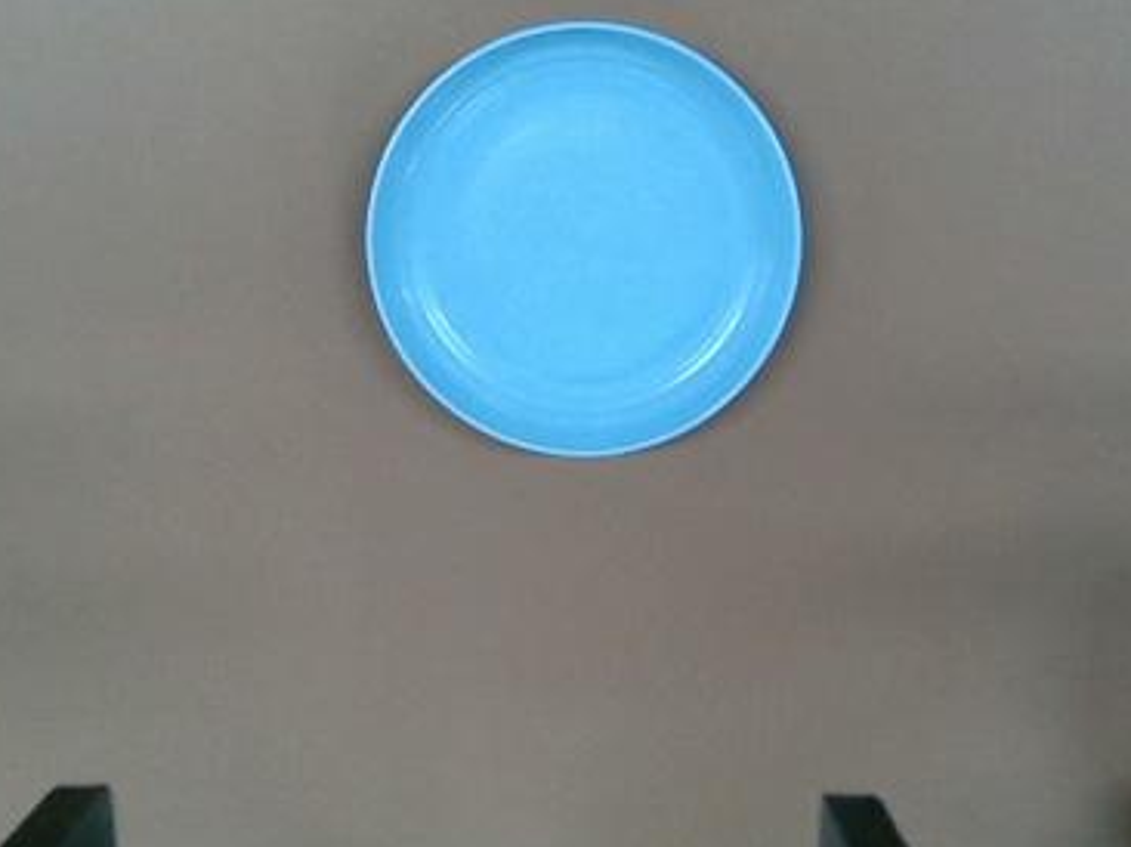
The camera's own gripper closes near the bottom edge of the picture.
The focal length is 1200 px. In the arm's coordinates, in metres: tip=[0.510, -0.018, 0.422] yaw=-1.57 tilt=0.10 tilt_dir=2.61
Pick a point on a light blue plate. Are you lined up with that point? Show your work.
Light blue plate: at (588, 236)
Spot straight below the gripper: (572, 333)
Offset right in the picture ~ 0.008 m
Offset up in the picture ~ 0.047 m
Picture right, in the arm's axes = (cos(yaw), sin(yaw)) = (cos(-1.57), sin(-1.57)) = (0.001, -1.000)
Picture up, in the arm's axes = (-sin(yaw), cos(yaw)) = (1.000, 0.001)
Move = offset right * picture right + offset up * picture up = 0.008 * (0.001, -1.000) + 0.047 * (1.000, 0.001) = (0.047, -0.008) m
New position = tip + move = (0.510, -0.018) + (0.047, -0.008) = (0.557, -0.026) m
Length of the move = sqrt(0.047**2 + (-0.008)**2) = 0.048 m
Lined up (within 0.02 m)? 0.048 >= 0.02, so no
